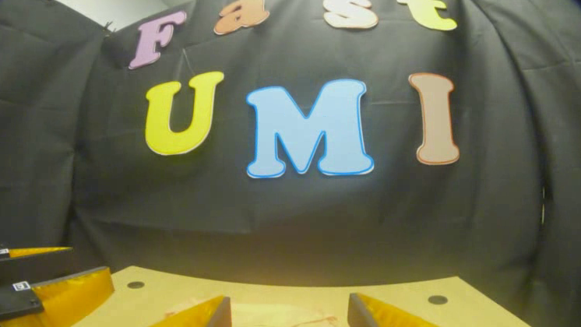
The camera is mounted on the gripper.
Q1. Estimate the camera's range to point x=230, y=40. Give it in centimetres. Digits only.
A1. 81.3

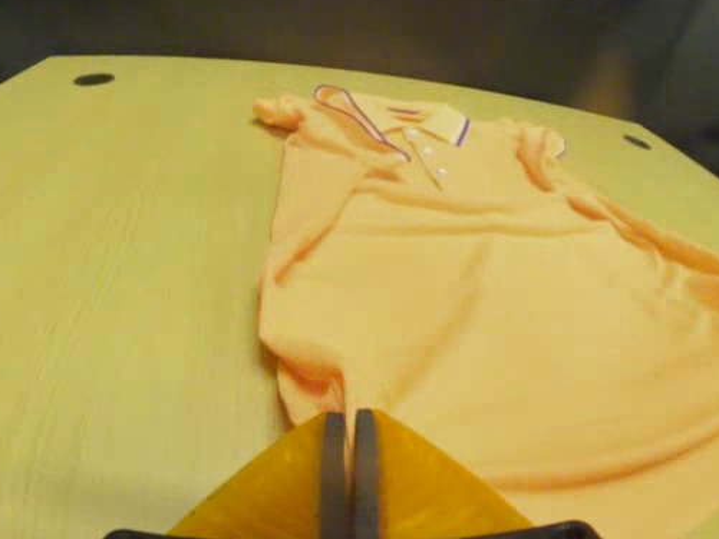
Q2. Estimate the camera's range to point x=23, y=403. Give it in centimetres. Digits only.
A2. 16.6

